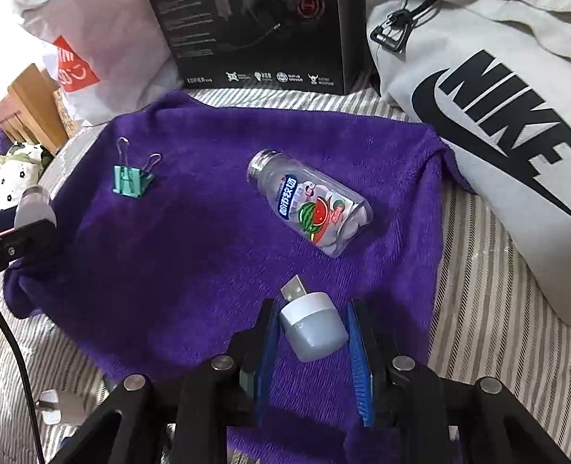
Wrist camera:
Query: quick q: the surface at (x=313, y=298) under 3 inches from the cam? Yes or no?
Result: no
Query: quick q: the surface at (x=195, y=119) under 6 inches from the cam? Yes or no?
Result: no
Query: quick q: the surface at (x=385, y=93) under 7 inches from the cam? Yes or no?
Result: no
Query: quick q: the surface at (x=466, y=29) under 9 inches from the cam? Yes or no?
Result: yes
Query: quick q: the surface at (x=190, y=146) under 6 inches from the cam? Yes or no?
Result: no
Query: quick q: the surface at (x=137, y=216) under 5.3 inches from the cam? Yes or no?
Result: no
